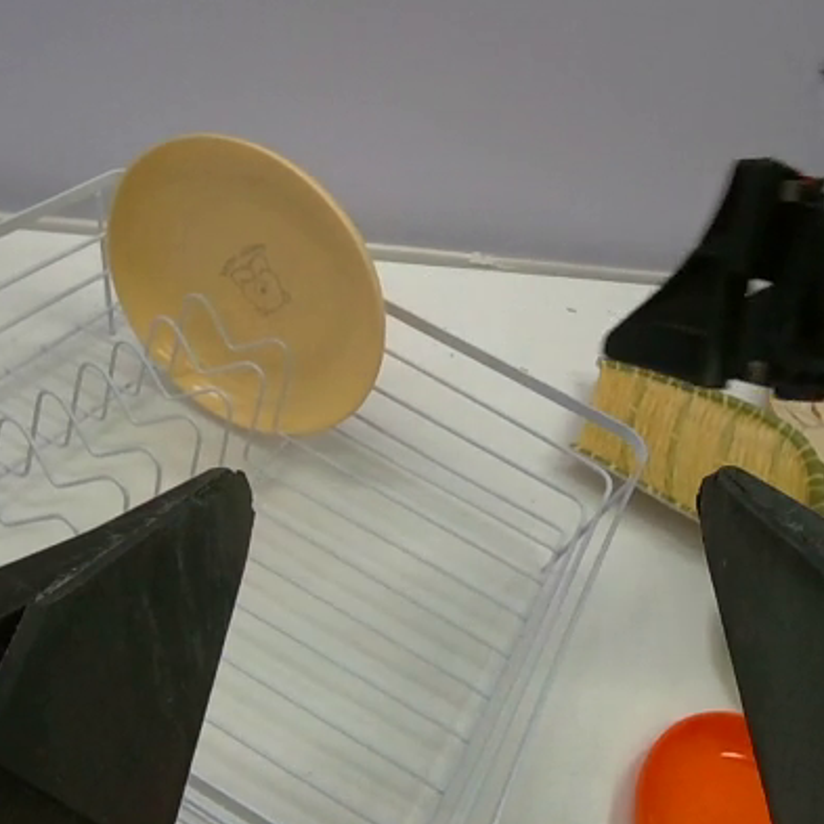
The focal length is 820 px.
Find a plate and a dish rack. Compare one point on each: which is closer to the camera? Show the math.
Plate: pixel (229, 242), depth ≈ 49.6 cm
Dish rack: pixel (432, 533), depth ≈ 55.2 cm
Comparison: 49.6 < 55.2
Closer: plate
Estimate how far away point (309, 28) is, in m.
0.635
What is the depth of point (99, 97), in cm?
62.6
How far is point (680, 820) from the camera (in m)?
0.454
